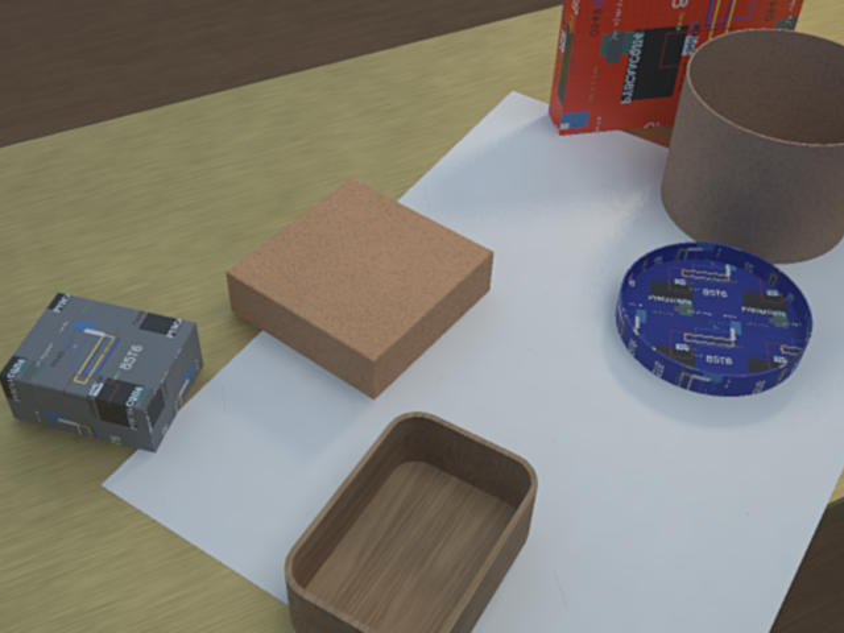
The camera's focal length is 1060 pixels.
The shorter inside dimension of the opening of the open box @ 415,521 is 84 mm.
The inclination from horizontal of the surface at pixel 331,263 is 0 degrees.
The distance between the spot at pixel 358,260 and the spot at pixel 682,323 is 221 mm.
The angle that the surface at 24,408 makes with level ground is 90 degrees.
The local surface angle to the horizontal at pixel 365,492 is 90 degrees.
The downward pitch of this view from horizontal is 46 degrees.
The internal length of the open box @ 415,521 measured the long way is 126 mm.
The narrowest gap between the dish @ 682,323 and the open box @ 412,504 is 140 mm.
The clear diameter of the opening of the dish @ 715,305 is 122 mm.
